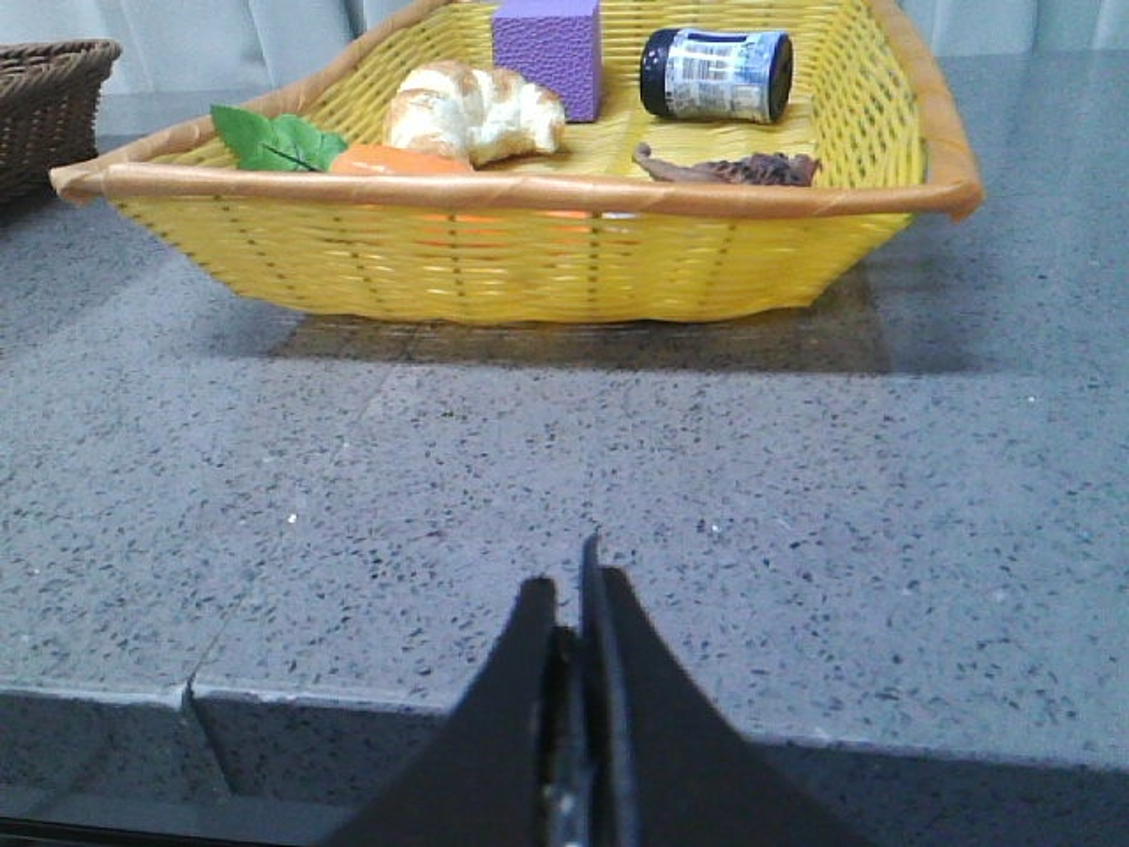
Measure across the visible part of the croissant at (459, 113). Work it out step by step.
True span ~ 9.2 cm
Edge pixels: (388, 104), (563, 127)
Span in pixels = sqrt((563 - 388)**2 + (127 - 104)**2) = 177 px
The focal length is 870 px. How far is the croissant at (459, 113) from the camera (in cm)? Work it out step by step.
Distance = focal length * true span / span in pixels = 870 * 9.2 / 177 = 45.2 cm
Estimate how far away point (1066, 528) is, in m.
0.217
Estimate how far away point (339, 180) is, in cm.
26.7
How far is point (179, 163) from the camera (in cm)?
33.8
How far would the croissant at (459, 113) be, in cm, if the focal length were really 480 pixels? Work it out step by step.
Distance = focal length * true span / span in pixels = 480 * 9.2 / 177 = 24.9 cm
